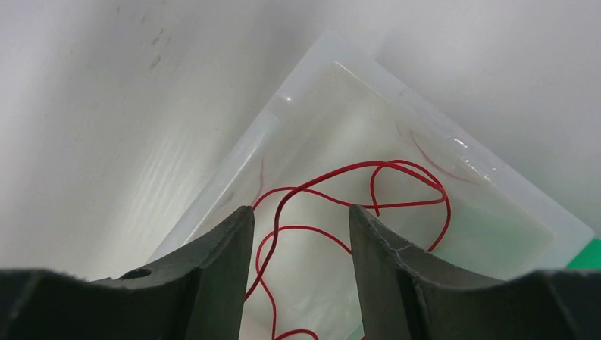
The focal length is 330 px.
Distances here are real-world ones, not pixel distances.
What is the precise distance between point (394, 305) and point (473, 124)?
0.491 feet

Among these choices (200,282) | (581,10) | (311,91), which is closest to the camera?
(200,282)

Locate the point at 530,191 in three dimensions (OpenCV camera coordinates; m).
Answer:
(0.083, 0.008, 0.116)

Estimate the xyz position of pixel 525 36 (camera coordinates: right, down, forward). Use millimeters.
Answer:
(127, -75, 183)

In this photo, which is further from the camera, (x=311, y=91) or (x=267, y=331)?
(x=267, y=331)

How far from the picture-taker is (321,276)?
0.203m

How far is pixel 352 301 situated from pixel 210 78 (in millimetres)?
166

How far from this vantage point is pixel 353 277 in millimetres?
201

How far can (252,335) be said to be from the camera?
0.693 feet

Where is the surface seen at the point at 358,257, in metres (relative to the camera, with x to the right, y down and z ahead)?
(0.022, 0.033, 0.123)

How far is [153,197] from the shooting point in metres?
0.218

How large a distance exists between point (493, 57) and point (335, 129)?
0.099 meters

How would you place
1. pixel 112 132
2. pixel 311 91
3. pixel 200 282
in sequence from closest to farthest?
pixel 200 282, pixel 311 91, pixel 112 132

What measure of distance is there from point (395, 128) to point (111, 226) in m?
0.198

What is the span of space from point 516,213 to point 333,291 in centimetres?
11.8

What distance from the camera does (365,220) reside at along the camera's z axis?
0.120 meters

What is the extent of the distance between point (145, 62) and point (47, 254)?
0.153 m

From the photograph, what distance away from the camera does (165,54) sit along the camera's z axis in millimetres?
212

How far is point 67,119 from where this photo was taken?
0.224m

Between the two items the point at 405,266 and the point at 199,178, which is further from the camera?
the point at 199,178

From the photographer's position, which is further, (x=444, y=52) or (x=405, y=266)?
(x=444, y=52)

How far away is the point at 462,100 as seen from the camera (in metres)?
0.189

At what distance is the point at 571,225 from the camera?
0.375 ft
